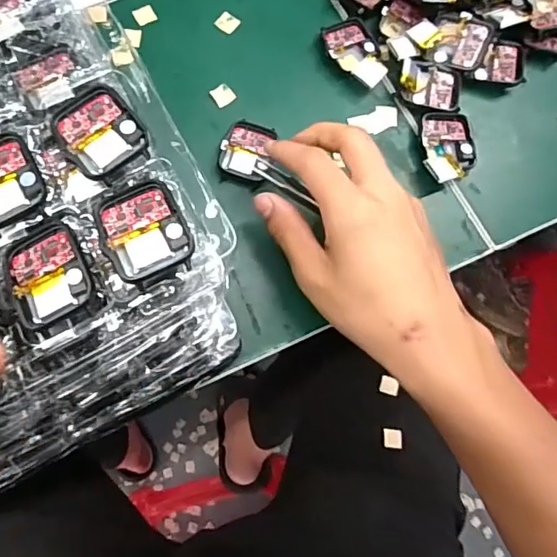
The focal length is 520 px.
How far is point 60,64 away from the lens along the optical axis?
9.94 inches

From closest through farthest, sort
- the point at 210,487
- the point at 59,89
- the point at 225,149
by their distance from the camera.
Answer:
1. the point at 59,89
2. the point at 225,149
3. the point at 210,487

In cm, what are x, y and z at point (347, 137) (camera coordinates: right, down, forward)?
(3.8, -8.6, 31.6)

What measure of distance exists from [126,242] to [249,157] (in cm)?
16.5

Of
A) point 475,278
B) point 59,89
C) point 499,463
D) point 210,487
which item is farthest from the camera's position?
point 475,278

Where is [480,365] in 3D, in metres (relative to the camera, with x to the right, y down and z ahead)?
(0.103, 0.043, 0.318)

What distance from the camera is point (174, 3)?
0.385 meters

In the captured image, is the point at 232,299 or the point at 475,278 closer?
the point at 232,299

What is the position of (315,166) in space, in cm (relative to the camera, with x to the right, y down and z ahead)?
(1.9, -6.6, 30.2)

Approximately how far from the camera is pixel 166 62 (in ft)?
1.236

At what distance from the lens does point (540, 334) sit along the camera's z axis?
1082mm

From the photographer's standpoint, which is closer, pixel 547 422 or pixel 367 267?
pixel 367 267

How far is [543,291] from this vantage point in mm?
1081

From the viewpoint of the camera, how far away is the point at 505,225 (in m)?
0.401

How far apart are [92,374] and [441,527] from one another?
0.405m

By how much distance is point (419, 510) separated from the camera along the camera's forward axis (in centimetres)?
52.8

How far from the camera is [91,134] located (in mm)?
233

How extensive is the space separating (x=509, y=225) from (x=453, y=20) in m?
0.157

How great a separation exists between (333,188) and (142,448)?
779 millimetres

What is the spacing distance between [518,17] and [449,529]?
442 millimetres

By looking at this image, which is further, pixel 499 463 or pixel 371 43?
pixel 371 43

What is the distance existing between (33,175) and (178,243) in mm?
76

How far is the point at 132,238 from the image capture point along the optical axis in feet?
0.750
